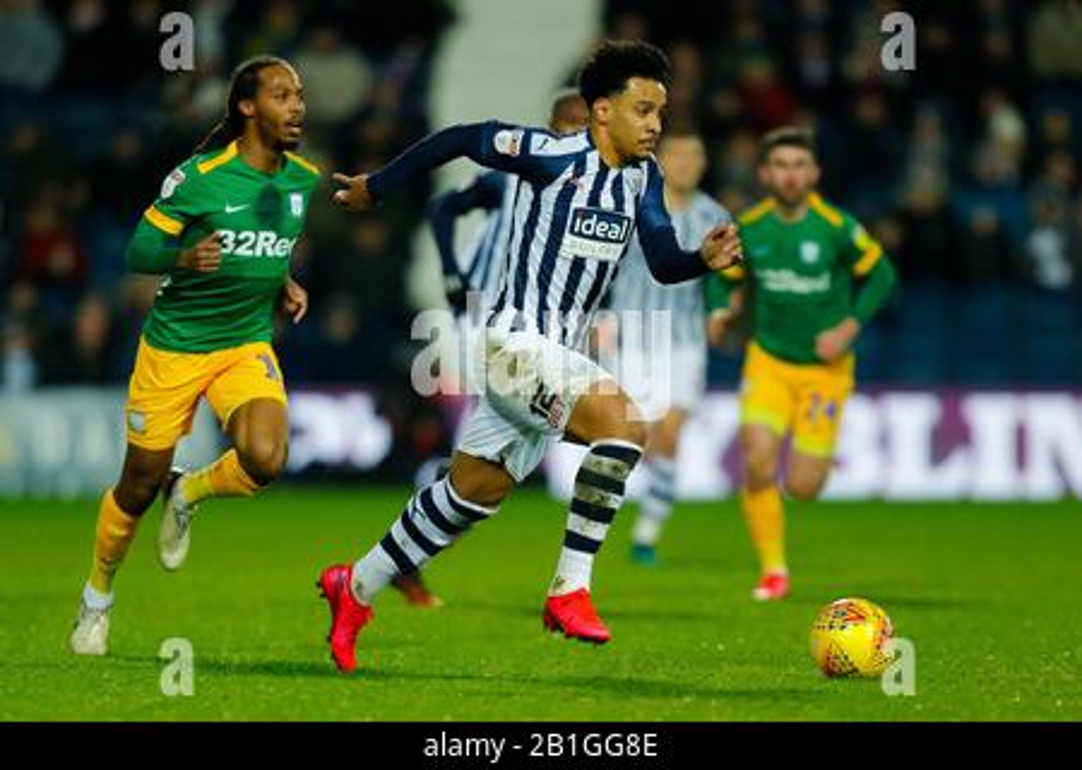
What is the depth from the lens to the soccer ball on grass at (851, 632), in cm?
1707.8
